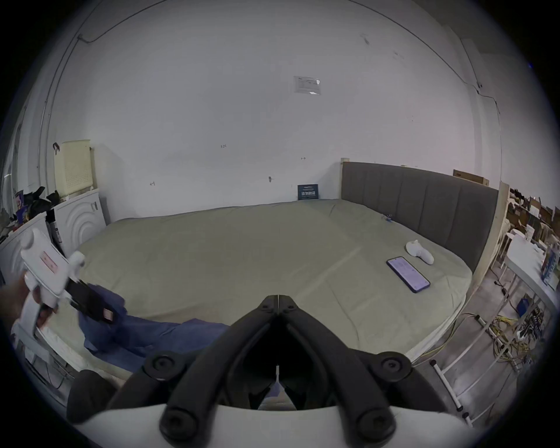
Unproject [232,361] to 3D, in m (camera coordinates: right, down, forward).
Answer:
(-0.018, 0.053, 0.048)

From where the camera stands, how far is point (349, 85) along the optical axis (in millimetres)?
1045

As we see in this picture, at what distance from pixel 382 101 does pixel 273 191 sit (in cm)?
141.8

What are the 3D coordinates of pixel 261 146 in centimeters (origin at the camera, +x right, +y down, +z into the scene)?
(-14.2, -58.2, 115.2)

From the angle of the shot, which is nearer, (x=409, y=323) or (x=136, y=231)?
(x=409, y=323)

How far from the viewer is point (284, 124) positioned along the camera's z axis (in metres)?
1.12

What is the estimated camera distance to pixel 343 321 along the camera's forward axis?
1.000 ft

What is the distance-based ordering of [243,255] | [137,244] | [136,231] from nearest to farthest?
[243,255], [137,244], [136,231]

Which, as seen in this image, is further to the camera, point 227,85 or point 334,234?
point 227,85

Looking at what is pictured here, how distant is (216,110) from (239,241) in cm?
102.7

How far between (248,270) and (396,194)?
770 mm

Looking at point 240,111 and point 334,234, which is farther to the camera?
point 240,111

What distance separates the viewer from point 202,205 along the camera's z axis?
47.72 inches

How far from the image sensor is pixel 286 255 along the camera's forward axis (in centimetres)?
55.5

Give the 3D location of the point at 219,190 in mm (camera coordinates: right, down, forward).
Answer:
(-465, -258, 1203)

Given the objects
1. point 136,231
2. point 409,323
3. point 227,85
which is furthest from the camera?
point 227,85

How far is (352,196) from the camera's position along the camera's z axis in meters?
1.12

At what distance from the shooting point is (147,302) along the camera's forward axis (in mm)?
325

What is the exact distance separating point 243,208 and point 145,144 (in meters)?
1.01

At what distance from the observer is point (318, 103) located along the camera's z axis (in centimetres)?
109.0

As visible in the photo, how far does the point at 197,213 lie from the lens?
1.10m

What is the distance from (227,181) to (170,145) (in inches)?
21.92

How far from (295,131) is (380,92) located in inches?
40.66
